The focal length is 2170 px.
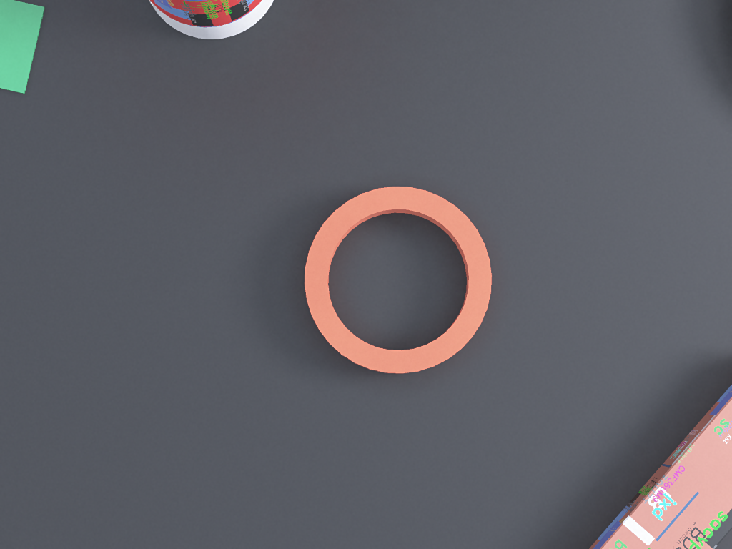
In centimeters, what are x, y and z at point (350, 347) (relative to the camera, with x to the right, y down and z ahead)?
(-0.8, 3.9, 116.4)

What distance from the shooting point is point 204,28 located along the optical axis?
116.3 cm

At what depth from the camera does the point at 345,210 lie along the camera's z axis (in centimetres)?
116.8

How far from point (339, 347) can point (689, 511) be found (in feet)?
0.671

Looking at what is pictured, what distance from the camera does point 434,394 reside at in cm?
118.7

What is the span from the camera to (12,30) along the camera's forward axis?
1195 millimetres

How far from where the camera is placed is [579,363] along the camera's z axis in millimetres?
1188

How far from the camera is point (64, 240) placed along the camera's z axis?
46.91 inches

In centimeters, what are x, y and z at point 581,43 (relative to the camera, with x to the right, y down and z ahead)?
(11.9, -12.7, 119.7)

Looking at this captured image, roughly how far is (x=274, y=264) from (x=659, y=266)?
21.1 centimetres

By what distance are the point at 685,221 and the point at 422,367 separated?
0.167 meters

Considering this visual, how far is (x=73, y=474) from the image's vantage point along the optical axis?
1.185 m

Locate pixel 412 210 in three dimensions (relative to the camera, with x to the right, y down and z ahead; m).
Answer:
(0.025, -0.034, 1.168)

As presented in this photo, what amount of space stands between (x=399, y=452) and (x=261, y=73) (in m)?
0.222

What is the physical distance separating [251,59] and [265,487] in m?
0.235

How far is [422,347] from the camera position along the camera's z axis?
116.4 centimetres

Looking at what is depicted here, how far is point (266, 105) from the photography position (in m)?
1.195

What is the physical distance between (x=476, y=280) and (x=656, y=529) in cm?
16.3
